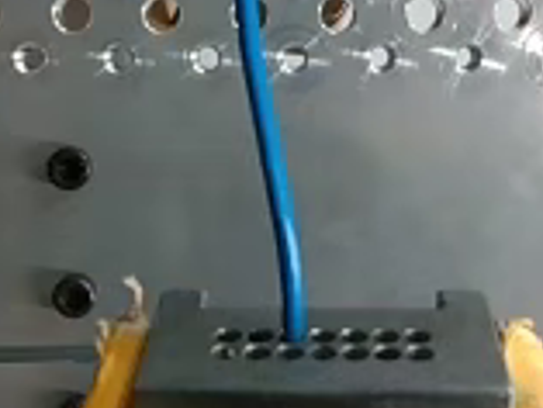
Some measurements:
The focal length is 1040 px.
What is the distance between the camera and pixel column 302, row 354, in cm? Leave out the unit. 12
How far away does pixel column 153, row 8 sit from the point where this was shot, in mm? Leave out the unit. 238
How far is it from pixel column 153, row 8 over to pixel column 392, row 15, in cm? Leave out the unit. 5
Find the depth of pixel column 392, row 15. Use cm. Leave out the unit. 24
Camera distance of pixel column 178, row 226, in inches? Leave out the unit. 10
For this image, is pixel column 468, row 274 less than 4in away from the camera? no
